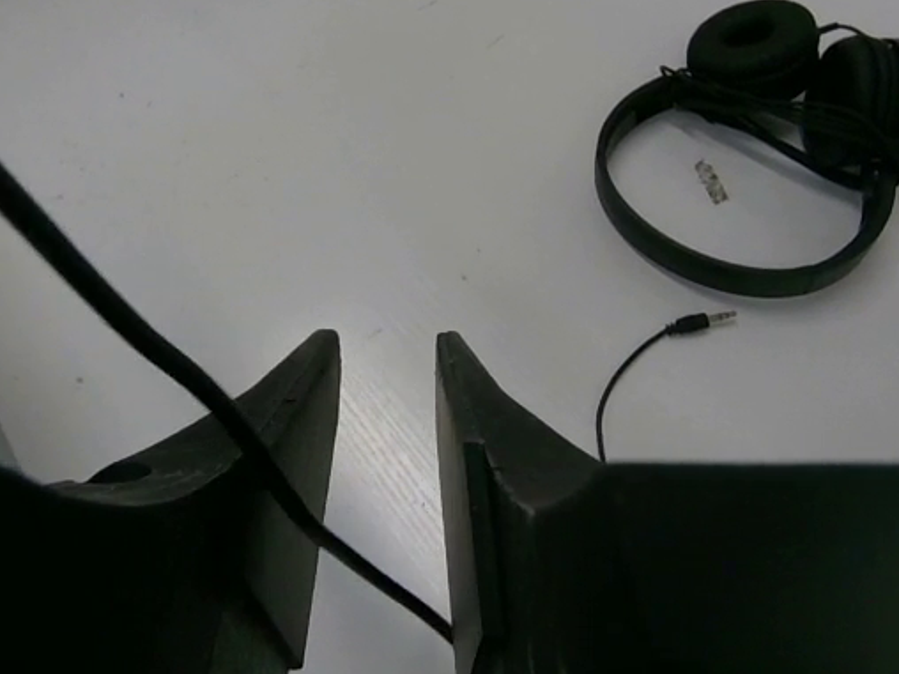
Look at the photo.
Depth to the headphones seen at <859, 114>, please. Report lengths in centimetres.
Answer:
Around 33.9 centimetres.
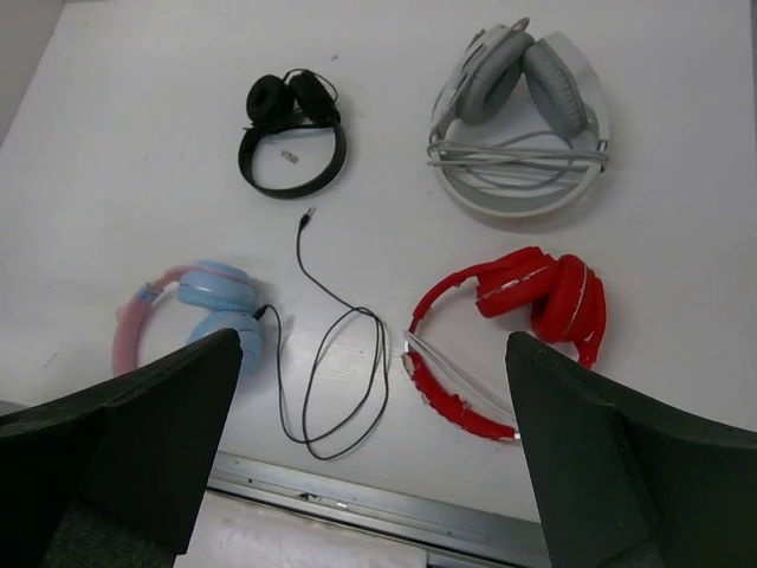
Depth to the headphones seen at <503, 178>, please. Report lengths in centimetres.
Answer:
Around 54.4 centimetres.
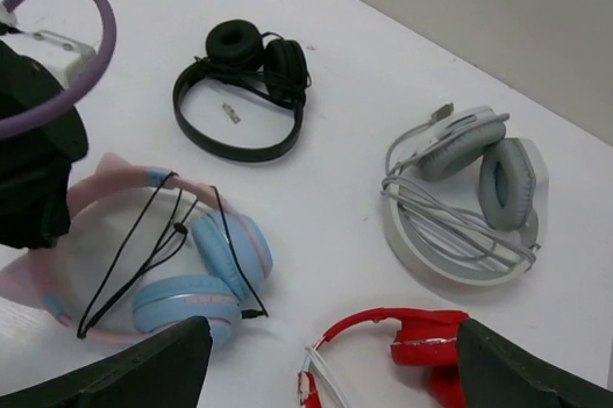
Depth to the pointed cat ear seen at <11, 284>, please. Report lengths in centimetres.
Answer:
Around 39.8 centimetres.
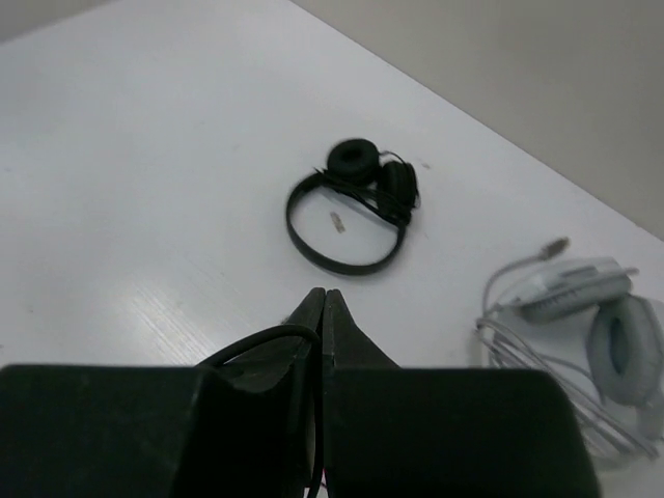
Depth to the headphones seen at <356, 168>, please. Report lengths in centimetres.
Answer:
Around 49.0 centimetres.
